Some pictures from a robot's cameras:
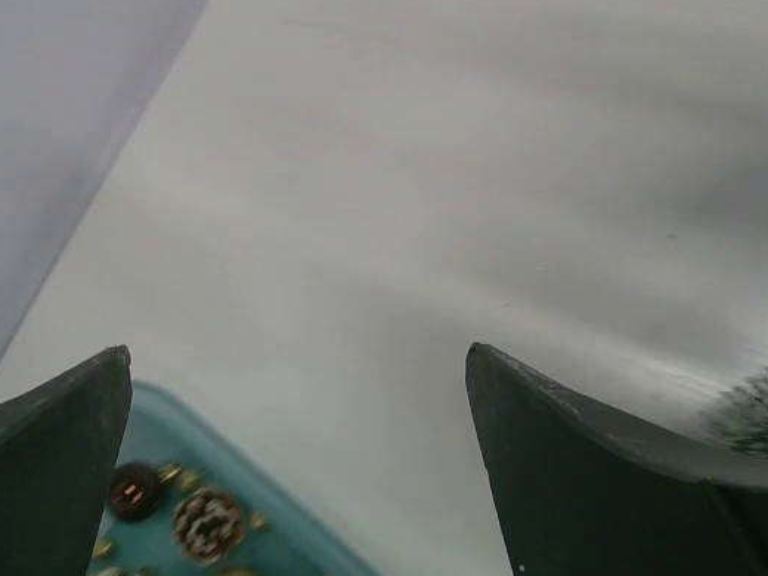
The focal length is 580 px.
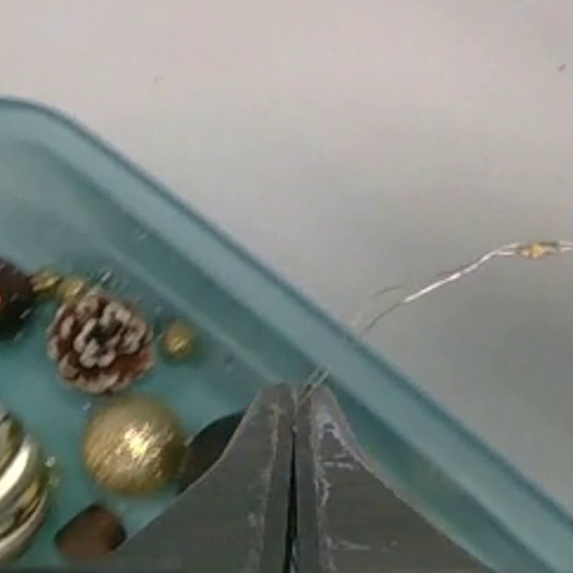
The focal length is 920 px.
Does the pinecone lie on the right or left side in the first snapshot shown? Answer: Left.
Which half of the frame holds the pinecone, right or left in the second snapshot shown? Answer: Left.
